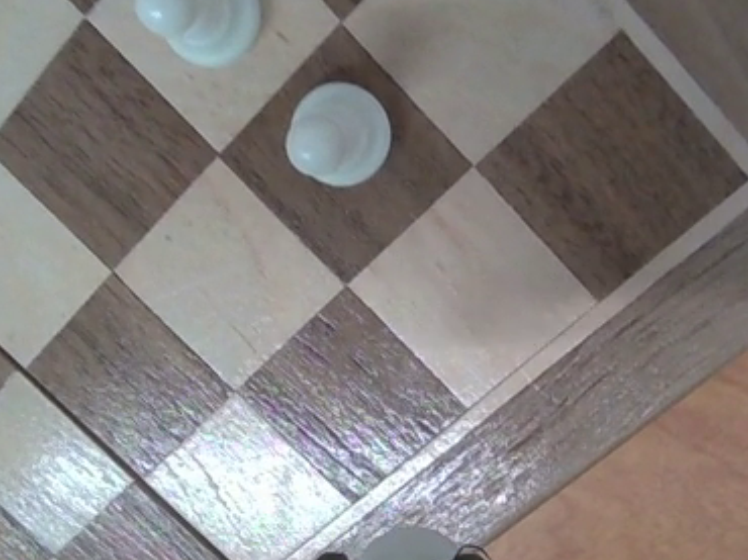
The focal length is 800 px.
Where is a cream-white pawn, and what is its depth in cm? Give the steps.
Location: (340, 132)
Opposite edges: (295, 112), (385, 157)
Span in the image = sqrt((385 - 295)^2 + (157 - 112)^2) = 101 px
True span: about 1.6 cm
Distance = focal length * true span / span in the image = 800 * 1.6 / 101 = 12.7 cm
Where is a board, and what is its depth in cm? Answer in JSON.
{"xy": [94, 368], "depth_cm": 14.9}
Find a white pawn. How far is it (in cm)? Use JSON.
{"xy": [205, 7], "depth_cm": 11.3}
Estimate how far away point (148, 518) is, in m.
0.158
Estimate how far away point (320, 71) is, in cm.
12.7
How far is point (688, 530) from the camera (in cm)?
17.1
